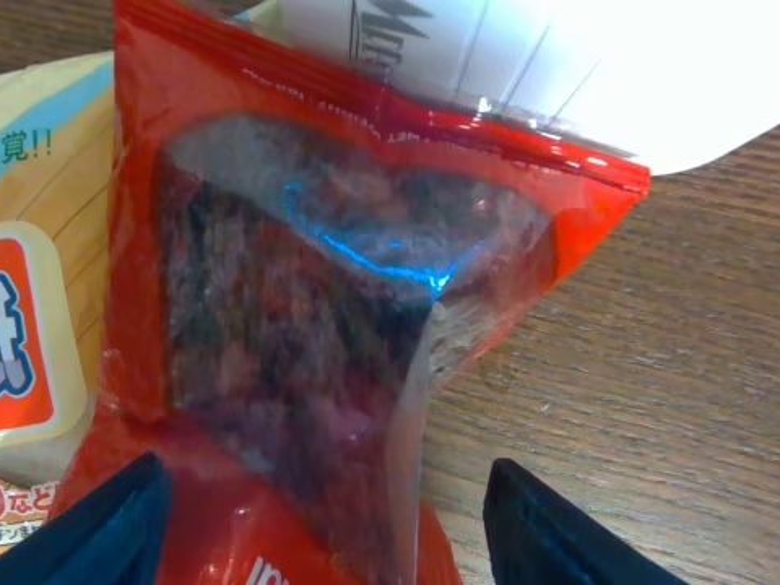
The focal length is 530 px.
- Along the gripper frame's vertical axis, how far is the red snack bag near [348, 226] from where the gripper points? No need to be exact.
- up 4 centimeters
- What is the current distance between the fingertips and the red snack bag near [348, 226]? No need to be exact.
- 5 centimeters
